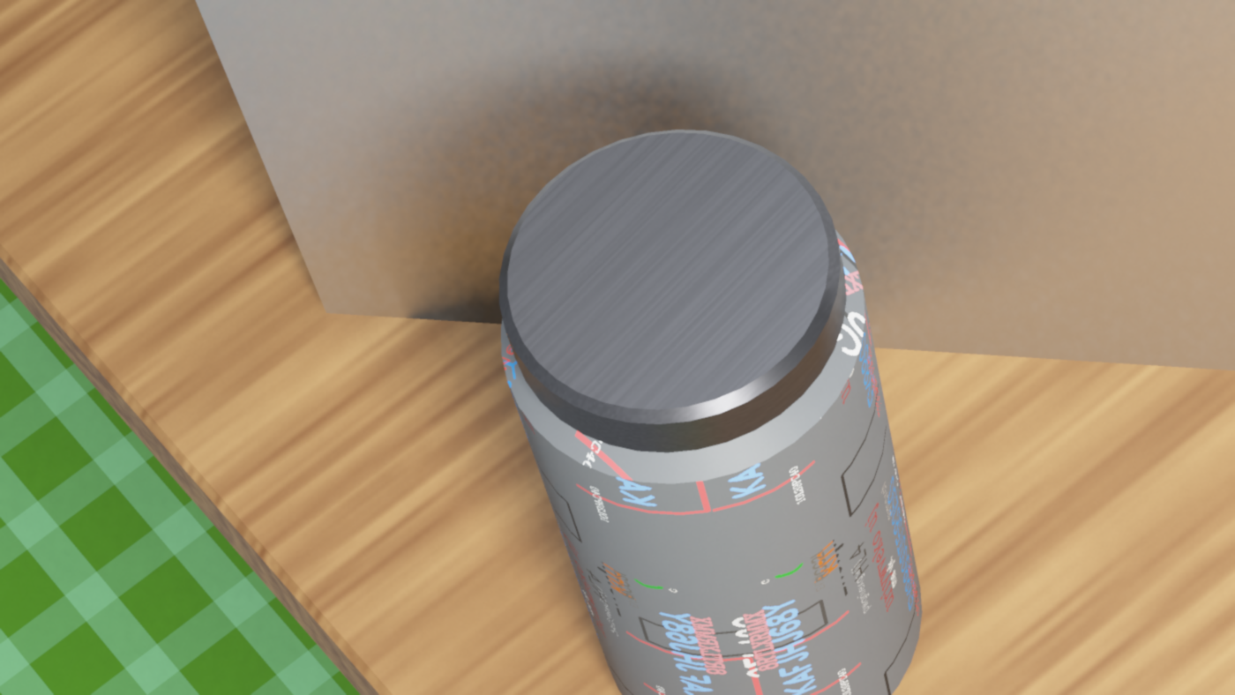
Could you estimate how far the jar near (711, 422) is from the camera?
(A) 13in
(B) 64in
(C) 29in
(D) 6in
(C) 29in
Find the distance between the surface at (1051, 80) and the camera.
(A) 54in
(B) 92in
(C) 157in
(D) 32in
(D) 32in
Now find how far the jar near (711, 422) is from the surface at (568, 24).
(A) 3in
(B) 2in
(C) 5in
(C) 5in
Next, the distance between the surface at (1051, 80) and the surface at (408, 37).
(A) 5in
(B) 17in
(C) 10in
(A) 5in
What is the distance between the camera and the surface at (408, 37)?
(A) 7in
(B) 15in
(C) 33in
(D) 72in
(C) 33in
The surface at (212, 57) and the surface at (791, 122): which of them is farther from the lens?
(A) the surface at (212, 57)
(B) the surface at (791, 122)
(A) the surface at (212, 57)
